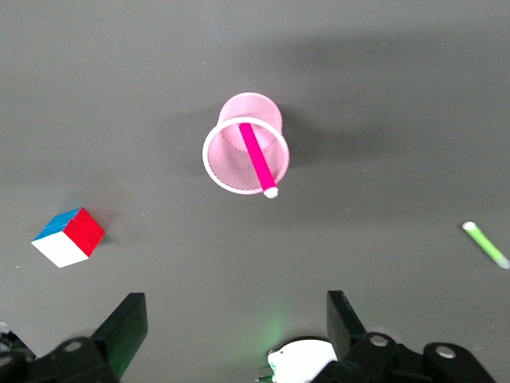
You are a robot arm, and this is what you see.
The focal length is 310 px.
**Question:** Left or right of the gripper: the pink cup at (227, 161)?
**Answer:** left

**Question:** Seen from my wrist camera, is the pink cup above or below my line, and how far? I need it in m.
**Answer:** up 0.084

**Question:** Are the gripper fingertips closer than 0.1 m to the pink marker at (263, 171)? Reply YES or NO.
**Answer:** NO

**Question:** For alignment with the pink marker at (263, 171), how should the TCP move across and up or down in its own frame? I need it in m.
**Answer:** right 0.016, up 0.073

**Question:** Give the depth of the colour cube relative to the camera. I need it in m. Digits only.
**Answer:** 0.456

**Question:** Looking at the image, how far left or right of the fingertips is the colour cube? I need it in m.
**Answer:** left 0.272

